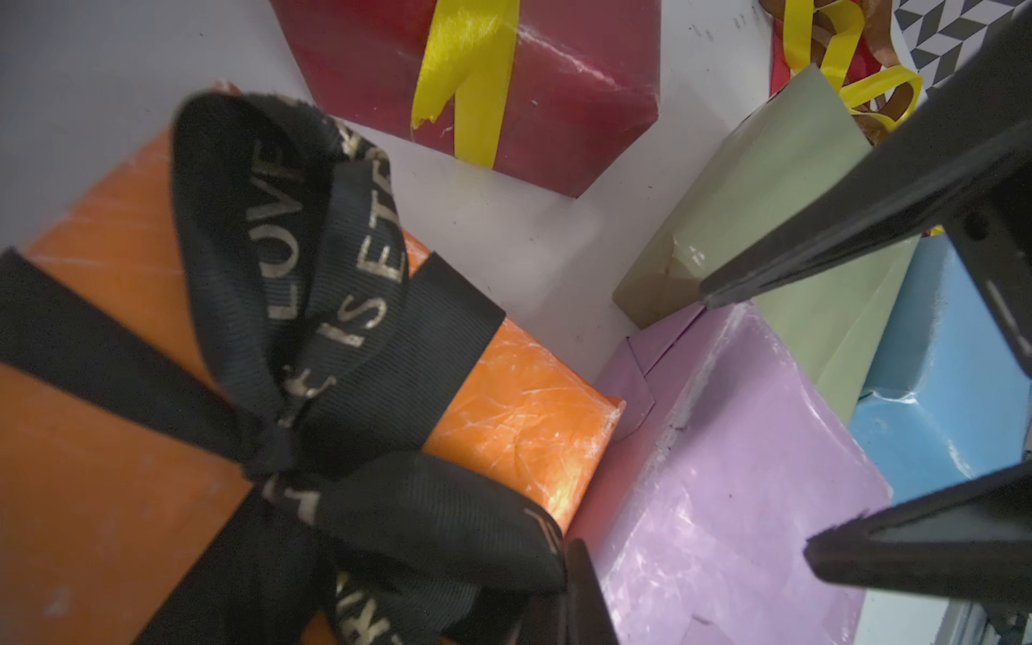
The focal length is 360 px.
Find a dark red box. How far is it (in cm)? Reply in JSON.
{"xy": [557, 83], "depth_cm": 13.6}
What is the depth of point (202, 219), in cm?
7.2
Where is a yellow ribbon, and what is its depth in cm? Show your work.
Position in the image: (474, 83)
Opposite edges: (420, 68), (509, 85)
Size in the image = √((509 - 420)² + (85 - 68)²) = 91 px
Actual size ≈ 3.3 cm
Distance = focal length × actual size / size in the image = 360 × 3.3 / 91 = 13.1 cm
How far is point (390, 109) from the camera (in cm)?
15.4
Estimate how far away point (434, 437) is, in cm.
9.4
